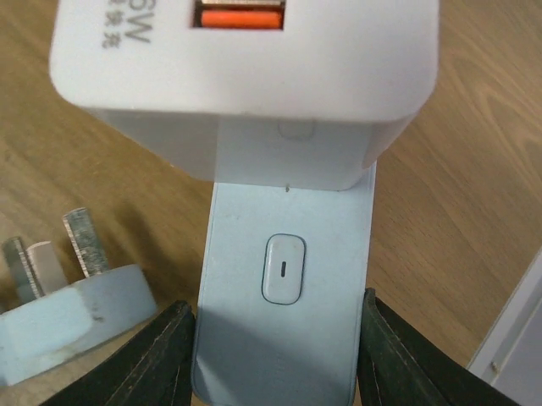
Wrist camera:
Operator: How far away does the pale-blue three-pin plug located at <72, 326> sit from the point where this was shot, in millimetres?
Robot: 77 mm.
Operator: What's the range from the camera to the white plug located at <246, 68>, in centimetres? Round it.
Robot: 4 cm.
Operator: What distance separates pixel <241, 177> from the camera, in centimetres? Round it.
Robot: 8 cm.
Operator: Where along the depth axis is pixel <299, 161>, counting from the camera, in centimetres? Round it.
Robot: 6 cm.
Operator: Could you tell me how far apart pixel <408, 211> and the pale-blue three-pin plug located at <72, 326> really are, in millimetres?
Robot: 121 mm.
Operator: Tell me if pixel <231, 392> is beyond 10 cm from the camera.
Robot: No.
